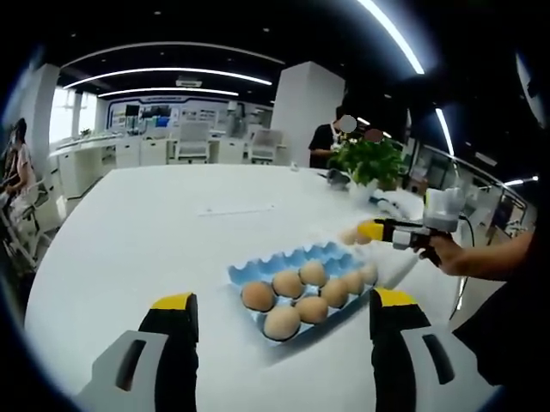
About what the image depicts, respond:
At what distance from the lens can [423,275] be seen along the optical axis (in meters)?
0.34

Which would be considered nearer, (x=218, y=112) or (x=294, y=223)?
(x=294, y=223)

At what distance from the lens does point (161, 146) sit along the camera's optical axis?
6.254 feet

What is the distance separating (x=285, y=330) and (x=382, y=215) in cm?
69.8

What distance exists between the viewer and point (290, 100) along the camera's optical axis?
3119 millimetres

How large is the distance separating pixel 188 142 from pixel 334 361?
253.1 centimetres

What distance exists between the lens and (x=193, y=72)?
3.85m

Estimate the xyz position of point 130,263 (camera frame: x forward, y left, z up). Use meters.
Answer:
(0.236, 0.271, -0.097)

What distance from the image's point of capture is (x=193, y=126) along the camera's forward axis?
79.22 inches

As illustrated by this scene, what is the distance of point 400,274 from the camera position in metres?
0.35

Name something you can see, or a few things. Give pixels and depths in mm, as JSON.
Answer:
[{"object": "potted plant", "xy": [369, 160], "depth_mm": 718}, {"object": "egg", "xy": [347, 234], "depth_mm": 394}, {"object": "big white table", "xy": [155, 232], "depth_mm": 335}, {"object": "blue tray", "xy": [292, 256], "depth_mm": 328}]

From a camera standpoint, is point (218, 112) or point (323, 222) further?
point (218, 112)

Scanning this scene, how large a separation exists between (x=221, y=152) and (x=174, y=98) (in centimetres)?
492.4

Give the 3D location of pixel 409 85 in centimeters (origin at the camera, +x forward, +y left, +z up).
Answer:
(225.8, -251.0, 241.7)

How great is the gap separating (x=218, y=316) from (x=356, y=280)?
0.21 m

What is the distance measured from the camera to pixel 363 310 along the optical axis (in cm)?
25.0

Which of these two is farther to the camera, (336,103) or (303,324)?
(336,103)

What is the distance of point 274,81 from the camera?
13.752ft
